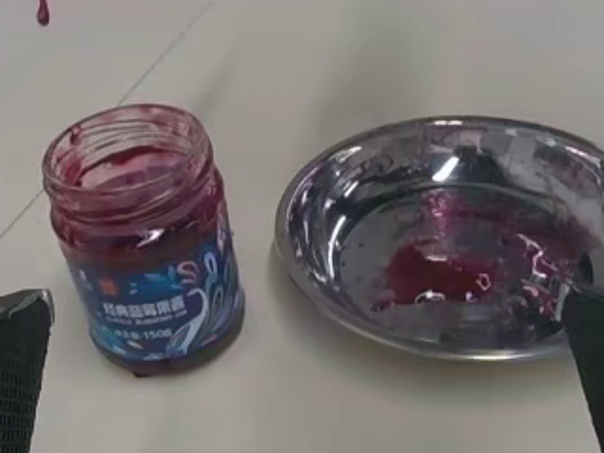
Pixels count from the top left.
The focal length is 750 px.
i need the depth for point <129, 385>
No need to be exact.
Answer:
25 cm.
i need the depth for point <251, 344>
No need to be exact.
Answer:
27 cm.
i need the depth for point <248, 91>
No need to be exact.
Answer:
41 cm.
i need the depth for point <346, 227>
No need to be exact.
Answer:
30 cm.
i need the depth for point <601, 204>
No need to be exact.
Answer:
29 cm.
